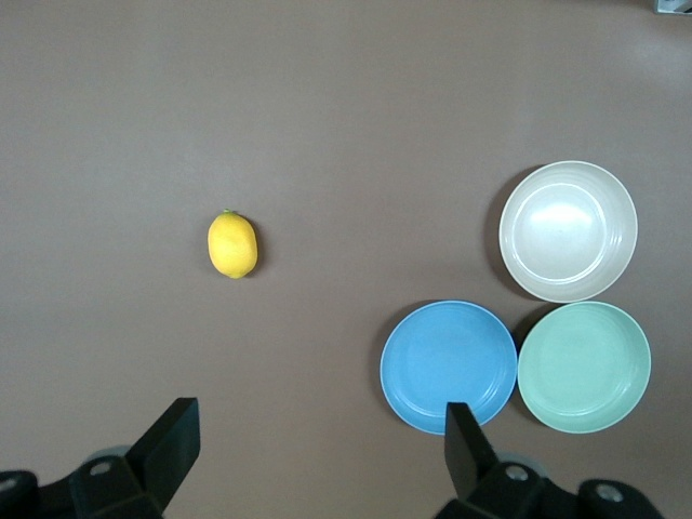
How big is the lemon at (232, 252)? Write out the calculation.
True size ≈ 8.4 cm
Endpoints: (232, 212), (232, 277)
Size in the image = 277 - 212 = 65 px
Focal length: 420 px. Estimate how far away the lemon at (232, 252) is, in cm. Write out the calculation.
Depth = focal length · true size / size in the image = 420 · 8.4 / 65 = 54.3 cm
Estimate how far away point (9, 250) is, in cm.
58.0
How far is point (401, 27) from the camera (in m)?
0.568
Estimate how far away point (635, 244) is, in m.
0.589
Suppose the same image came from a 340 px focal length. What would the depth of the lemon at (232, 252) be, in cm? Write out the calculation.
Depth = focal length · true size / size in the image = 340 · 8.4 / 65 = 43.9 cm
